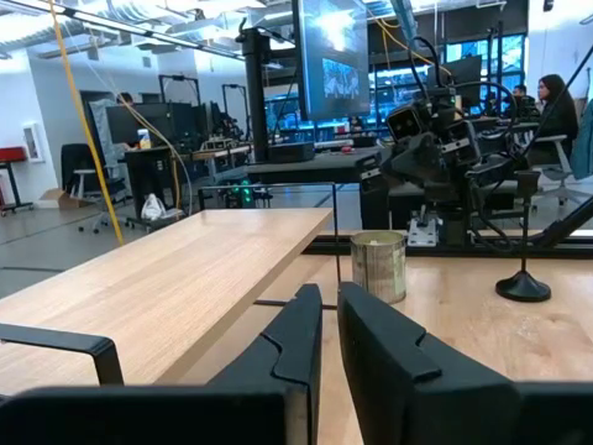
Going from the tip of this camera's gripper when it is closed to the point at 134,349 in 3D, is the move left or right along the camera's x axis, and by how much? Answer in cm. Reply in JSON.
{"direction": "left", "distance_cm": 9.5}

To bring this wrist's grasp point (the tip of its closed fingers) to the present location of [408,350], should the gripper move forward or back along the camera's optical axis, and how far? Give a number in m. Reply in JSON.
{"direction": "back", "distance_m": 0.042}

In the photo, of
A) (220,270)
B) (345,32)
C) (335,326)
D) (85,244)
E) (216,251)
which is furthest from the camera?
(85,244)

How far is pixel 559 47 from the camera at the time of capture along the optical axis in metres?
3.891

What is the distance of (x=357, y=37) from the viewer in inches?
52.15

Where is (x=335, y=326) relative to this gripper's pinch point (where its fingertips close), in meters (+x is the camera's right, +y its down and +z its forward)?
(0.042, 0.114, 0.404)

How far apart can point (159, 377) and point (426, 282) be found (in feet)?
1.673

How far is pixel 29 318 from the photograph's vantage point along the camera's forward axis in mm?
263

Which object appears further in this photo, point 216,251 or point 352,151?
point 352,151

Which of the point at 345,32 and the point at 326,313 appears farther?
the point at 345,32

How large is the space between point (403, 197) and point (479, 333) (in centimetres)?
59.5

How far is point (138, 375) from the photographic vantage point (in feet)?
0.621

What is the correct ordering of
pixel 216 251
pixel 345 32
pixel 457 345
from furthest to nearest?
pixel 345 32, pixel 457 345, pixel 216 251

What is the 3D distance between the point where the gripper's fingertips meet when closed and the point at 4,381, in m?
0.181

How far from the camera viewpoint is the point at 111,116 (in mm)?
3796

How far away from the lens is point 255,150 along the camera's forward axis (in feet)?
3.902

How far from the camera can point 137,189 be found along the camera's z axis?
147.41 inches

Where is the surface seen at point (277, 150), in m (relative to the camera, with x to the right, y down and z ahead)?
(-0.055, -0.205, 1.136)

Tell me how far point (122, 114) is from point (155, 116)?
30.1 cm

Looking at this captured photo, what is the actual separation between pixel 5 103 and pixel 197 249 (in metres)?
5.426

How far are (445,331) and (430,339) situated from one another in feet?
1.484

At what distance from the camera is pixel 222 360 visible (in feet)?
1.509

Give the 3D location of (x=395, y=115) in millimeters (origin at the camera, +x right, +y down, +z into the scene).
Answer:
(149, -161, 606)

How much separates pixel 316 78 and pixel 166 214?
296.7 cm

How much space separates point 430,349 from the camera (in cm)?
6.8

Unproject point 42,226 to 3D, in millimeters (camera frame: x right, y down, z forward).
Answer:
(-2793, 47, 4297)

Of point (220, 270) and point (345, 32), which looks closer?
point (220, 270)
